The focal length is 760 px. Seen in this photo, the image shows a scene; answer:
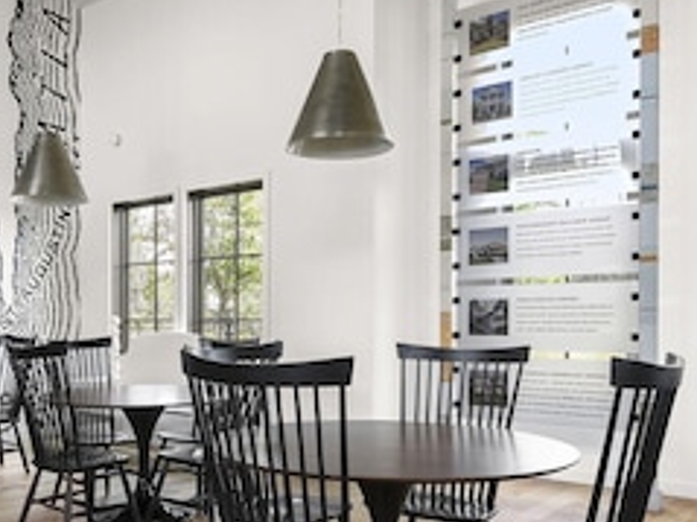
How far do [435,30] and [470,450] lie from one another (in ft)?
14.3

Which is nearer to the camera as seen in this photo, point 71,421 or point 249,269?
point 71,421

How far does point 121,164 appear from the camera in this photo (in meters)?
6.76

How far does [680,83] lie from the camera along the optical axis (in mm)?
5054

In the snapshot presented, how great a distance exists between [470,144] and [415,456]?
385 centimetres

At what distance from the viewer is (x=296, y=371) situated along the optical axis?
180cm

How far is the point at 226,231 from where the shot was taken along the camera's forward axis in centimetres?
617

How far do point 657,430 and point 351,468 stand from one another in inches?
28.4

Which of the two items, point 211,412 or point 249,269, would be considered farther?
point 249,269

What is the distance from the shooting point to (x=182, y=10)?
21.2 ft

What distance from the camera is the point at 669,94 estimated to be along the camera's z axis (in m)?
5.07

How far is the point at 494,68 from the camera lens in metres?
5.66

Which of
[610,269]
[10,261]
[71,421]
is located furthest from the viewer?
[10,261]

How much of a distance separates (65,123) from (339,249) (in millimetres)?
3256

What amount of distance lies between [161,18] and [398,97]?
7.83 ft

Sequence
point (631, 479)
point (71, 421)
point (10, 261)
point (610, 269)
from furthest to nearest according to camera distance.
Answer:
point (10, 261)
point (610, 269)
point (71, 421)
point (631, 479)

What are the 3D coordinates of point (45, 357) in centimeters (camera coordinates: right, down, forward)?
(-142, 45, 329)

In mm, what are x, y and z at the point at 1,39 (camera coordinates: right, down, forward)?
(-3038, -1922, 6226)

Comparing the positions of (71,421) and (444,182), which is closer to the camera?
(71,421)

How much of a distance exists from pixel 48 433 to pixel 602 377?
3.44 meters

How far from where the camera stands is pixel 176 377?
16.8 ft

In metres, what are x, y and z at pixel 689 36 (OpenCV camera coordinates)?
(1.94, -1.32, 5.05)

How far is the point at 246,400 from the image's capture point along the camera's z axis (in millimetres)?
2082
